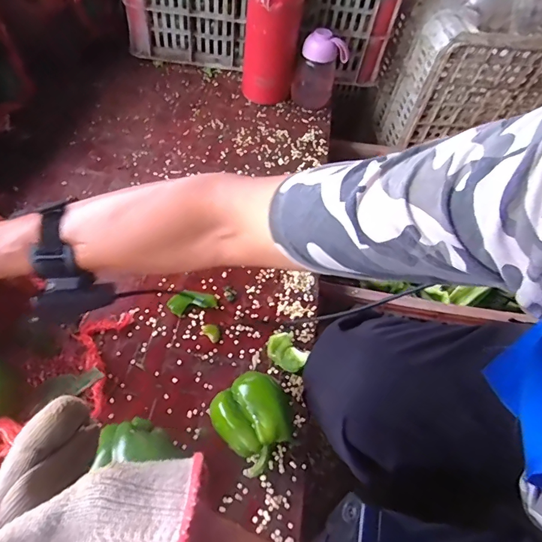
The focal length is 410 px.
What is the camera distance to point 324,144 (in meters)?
0.682

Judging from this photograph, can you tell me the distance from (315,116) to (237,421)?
0.552 metres

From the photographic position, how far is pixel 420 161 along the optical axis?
234 millimetres

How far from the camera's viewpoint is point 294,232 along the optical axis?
27.8 centimetres

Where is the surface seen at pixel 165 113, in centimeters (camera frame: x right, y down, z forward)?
(-18.3, -27.5, 68.2)

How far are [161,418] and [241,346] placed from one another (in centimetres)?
11.3

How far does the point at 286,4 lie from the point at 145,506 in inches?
25.22

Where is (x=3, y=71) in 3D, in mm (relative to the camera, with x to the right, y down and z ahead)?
(-412, -308, 588)

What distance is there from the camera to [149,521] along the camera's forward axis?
0.191 metres

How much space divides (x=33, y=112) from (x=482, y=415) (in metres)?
0.732

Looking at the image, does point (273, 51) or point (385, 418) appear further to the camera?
point (273, 51)

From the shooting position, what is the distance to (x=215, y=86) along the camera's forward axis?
0.742 m

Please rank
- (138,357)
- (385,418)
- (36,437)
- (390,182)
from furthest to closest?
(138,357) > (385,418) > (390,182) > (36,437)

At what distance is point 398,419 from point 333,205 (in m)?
0.227

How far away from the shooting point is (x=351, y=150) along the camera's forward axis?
792 millimetres

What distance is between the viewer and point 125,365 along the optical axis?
0.443 m

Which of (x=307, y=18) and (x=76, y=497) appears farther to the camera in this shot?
(x=307, y=18)

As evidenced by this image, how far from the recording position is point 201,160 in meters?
0.630

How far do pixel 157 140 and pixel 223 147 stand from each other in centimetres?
10.7

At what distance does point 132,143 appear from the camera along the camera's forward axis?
0.631 metres

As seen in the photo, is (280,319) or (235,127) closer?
(280,319)

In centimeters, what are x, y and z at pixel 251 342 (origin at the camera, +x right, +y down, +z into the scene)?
(-2.3, 8.0, 47.8)

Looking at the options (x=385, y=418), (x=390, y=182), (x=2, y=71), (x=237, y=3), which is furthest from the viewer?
(x=237, y=3)
